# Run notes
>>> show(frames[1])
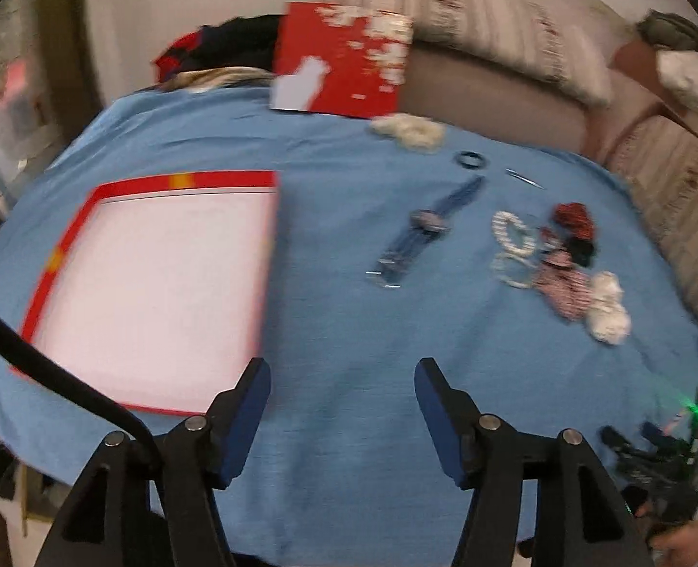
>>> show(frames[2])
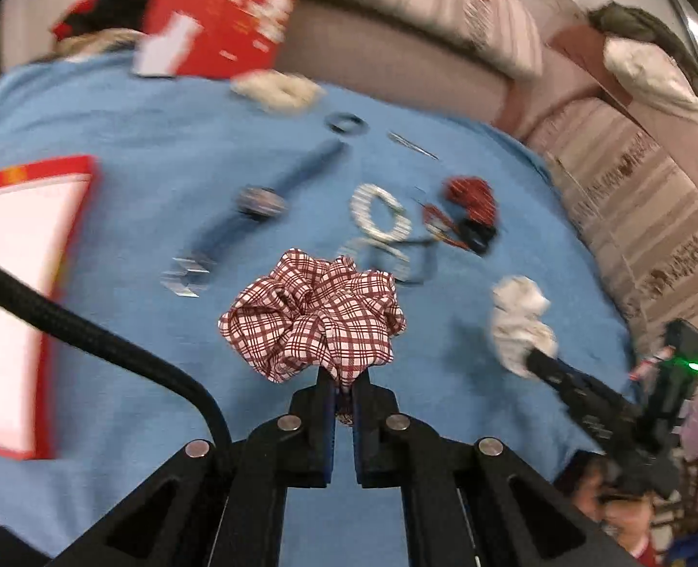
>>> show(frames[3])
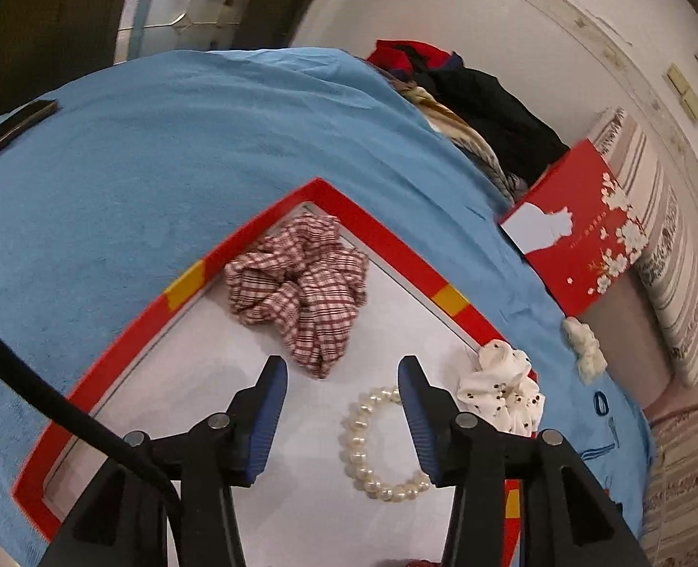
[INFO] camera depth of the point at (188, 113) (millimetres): 218
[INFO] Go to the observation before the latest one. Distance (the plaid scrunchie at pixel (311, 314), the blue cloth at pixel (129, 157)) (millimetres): 287
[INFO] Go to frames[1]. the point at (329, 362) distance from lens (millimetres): 220
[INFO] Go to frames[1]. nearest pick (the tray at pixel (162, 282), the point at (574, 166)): tray at pixel (162, 282)
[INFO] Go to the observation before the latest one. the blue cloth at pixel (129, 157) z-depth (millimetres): 232
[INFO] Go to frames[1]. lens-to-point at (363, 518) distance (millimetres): 155
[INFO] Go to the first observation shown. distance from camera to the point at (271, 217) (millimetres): 303
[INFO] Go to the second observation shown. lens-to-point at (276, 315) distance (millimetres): 115
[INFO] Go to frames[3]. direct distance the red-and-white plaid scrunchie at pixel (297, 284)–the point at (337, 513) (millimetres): 122
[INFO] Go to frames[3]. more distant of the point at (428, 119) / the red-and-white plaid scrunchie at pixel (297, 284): point at (428, 119)
